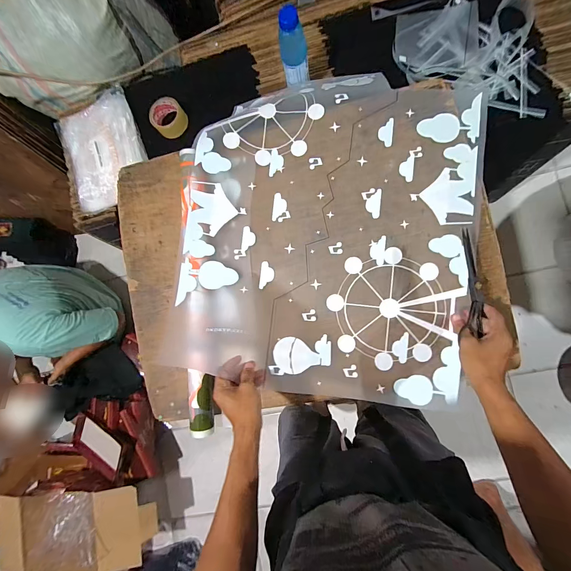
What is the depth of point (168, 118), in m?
0.831
